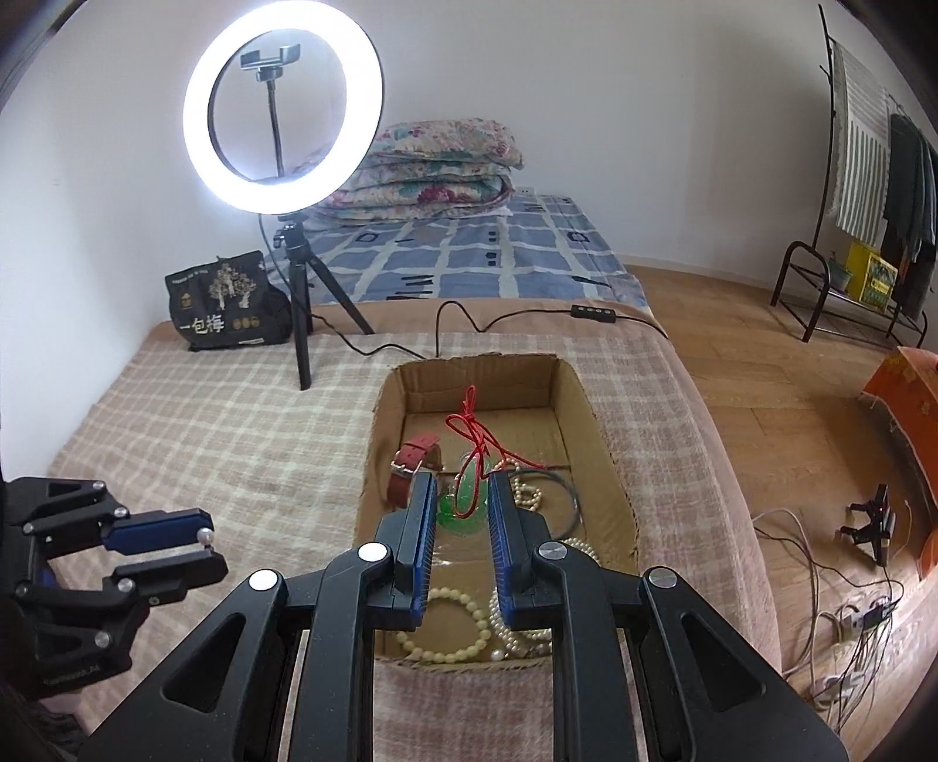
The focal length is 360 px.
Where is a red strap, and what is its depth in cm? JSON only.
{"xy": [421, 451], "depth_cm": 25.8}
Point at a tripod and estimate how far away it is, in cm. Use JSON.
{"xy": [291, 236], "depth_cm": 36.6}
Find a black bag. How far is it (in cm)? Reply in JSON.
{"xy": [223, 305], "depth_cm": 46.3}
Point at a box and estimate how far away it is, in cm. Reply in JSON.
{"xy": [532, 400], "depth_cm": 35.8}
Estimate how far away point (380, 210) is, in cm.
101.4
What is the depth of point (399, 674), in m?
0.183
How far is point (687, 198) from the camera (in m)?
1.217
